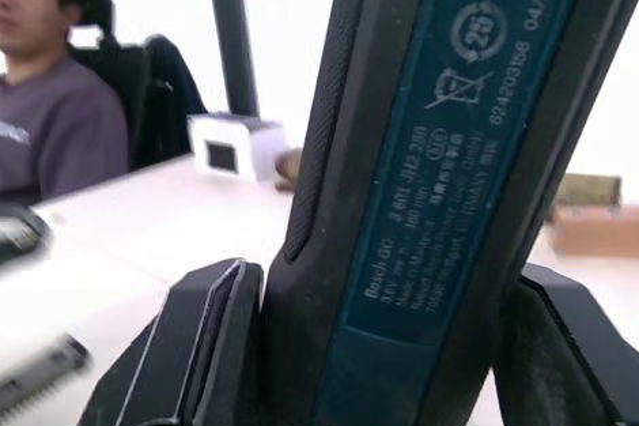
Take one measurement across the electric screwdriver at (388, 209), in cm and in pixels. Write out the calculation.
Physical size ≈ 3.1 cm
Edge pixels: (301, 174), (521, 264)
Size in pixels = sqrt((521 - 301)^2 + (264 - 174)^2) = 238 px
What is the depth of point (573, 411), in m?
0.06
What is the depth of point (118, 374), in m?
0.06
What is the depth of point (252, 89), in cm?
95.7
